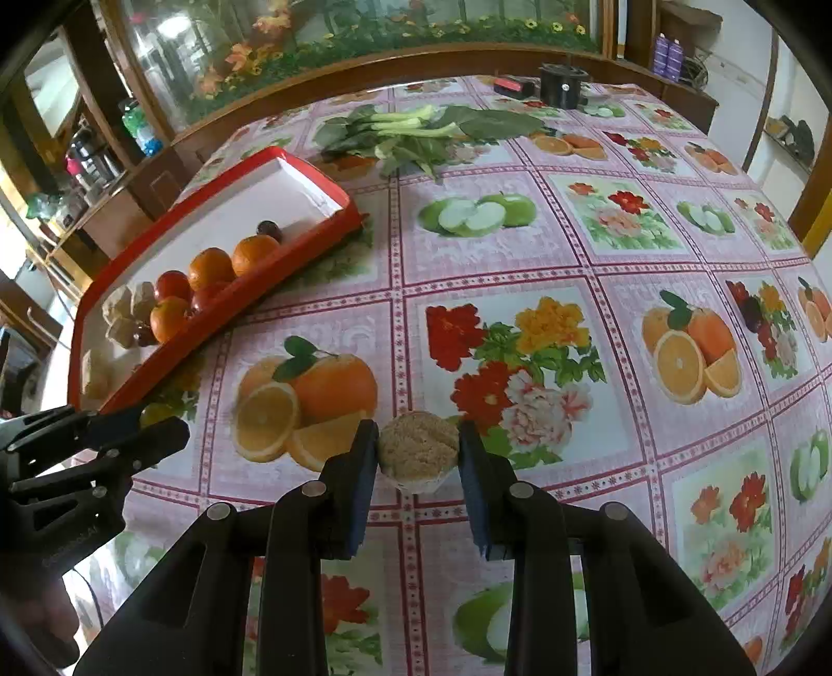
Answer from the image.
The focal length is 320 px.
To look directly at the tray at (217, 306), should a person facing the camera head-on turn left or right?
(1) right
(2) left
1
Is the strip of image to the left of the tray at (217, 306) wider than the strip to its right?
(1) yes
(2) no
2
